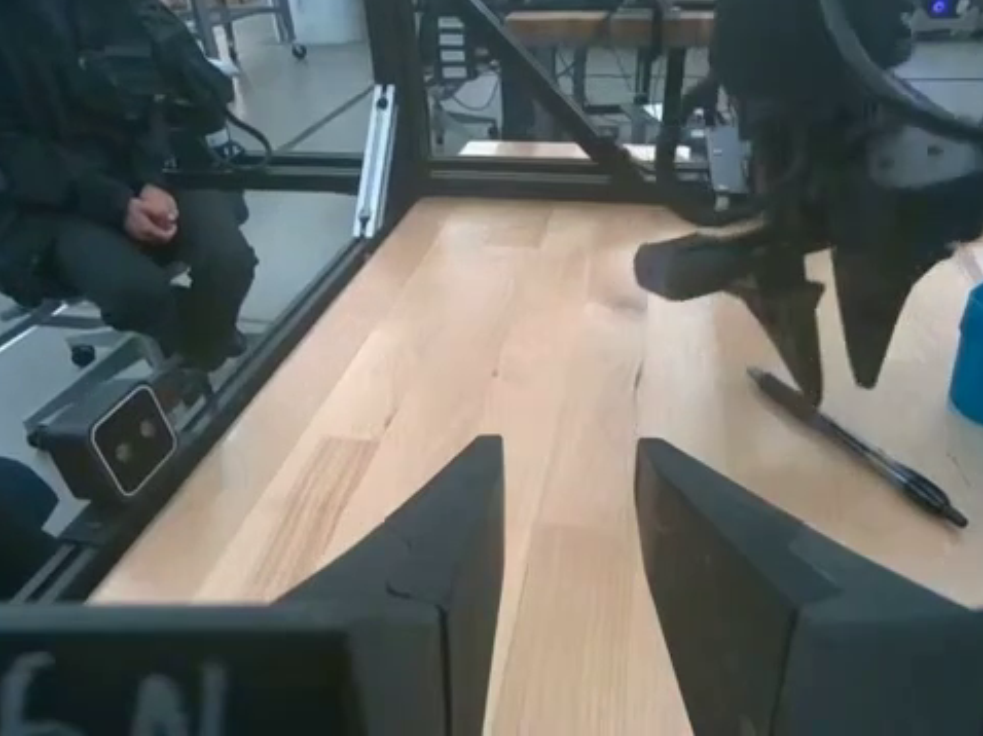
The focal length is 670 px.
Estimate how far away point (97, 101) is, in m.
1.306
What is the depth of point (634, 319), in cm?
47.4
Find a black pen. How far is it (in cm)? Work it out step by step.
Position in the image: (912, 482)
Opposite edges: (749, 368), (967, 524)
Span in the image = sqrt((967 - 749)**2 + (524 - 368)**2) = 268 px
Physical span ~ 14.2 cm
Distance from the camera = focal length * physical span / span in the image = 670 * 14.2 / 268 = 35.5 cm
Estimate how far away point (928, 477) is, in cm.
33.4
